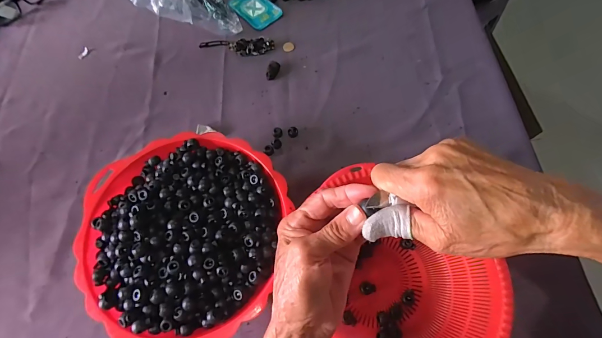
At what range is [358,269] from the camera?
40.0cm

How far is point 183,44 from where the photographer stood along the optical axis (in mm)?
559

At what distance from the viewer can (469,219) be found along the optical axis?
0.607 feet

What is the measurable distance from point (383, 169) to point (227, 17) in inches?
19.20

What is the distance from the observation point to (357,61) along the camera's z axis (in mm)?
536

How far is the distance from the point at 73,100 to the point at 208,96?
0.230 m

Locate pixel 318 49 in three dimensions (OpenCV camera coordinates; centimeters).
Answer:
(3.2, -21.2, 55.0)

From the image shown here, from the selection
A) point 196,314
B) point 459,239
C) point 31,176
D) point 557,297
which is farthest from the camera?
point 31,176

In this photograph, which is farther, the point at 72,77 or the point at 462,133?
the point at 72,77

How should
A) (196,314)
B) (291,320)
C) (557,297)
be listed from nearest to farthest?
1. (291,320)
2. (196,314)
3. (557,297)

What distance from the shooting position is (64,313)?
1.324 ft

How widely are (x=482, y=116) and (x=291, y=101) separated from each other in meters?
0.304

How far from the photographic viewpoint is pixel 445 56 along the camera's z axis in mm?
536

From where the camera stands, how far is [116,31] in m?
0.578

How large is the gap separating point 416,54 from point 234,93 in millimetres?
319

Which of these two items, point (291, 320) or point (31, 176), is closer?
point (291, 320)

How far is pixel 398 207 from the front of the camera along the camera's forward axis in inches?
8.47

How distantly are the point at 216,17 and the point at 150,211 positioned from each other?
0.376 meters

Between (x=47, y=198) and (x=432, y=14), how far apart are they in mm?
708

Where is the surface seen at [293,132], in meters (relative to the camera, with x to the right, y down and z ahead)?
(-0.011, -0.057, 0.485)

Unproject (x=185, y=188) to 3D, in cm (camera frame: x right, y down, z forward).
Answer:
(-14.2, 2.4, 38.7)

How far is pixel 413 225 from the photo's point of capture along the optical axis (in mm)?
207

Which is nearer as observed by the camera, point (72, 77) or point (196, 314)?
point (196, 314)
